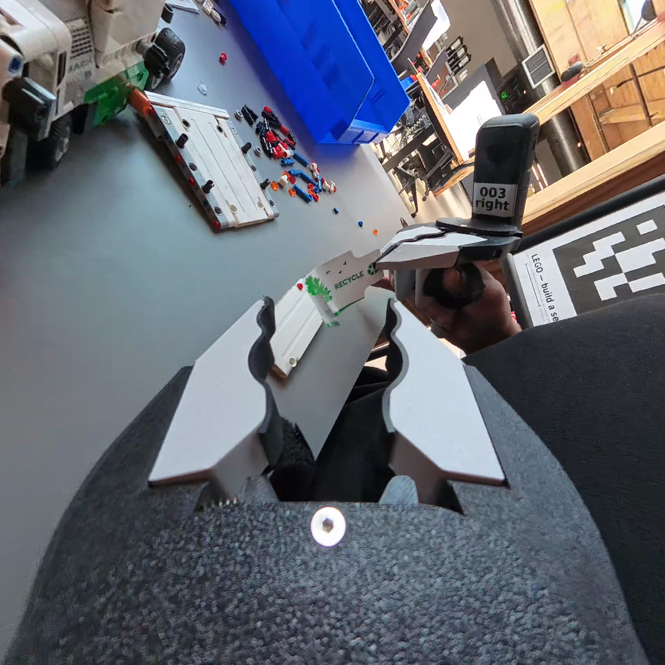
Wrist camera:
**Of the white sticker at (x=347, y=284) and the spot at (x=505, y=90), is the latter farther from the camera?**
Yes.

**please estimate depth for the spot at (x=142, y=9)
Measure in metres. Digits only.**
0.130

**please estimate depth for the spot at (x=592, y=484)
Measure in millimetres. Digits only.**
153

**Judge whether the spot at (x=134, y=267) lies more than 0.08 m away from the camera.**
Yes.

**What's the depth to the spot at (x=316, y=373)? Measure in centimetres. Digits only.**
23.3

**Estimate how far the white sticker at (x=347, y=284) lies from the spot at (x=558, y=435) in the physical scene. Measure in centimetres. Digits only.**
16.4

